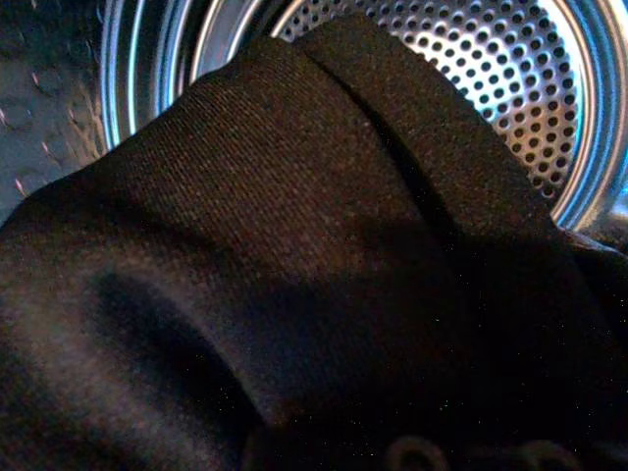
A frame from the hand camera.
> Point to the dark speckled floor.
Can't see any dark speckled floor
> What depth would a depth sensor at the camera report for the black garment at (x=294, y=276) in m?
0.056 meters
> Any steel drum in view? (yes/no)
Yes
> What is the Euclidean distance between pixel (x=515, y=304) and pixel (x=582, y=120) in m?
0.364 meters
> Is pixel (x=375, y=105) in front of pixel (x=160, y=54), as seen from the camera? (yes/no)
Yes
